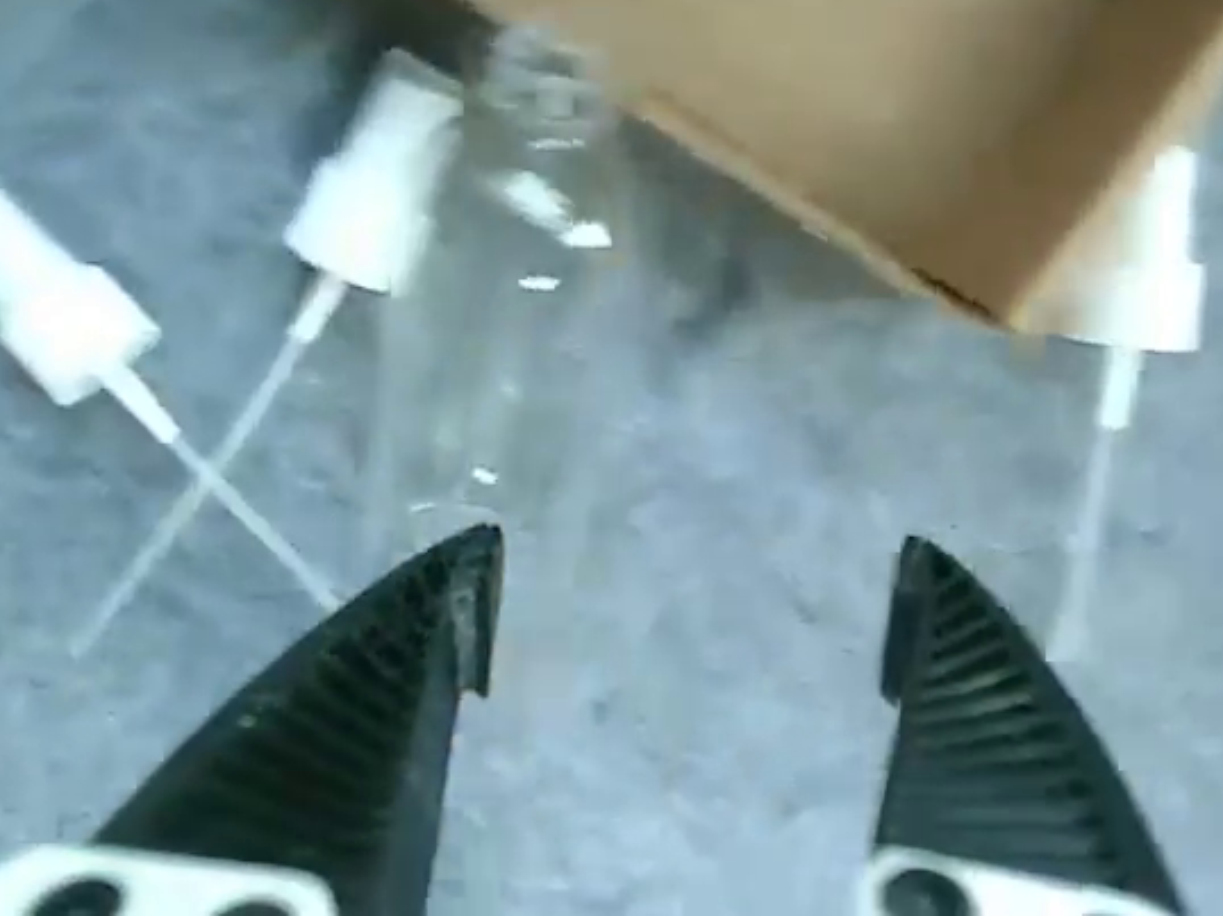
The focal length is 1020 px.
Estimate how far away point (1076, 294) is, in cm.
19.5
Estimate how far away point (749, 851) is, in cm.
24.0
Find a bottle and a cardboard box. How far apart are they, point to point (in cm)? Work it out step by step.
Bottle: at (498, 348), depth ≈ 20.8 cm
Cardboard box: at (939, 35), depth ≈ 19.5 cm
Gap in the image plane ≈ 10.3 cm
Depth gap = 20.8 - 19.5 = 1.3 cm
Distance = sqrt(gap in the image plane^2 + depth gap^2) = sqrt(10.3^2 + 1.3^2) = 10.4 cm
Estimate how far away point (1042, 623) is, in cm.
22.7
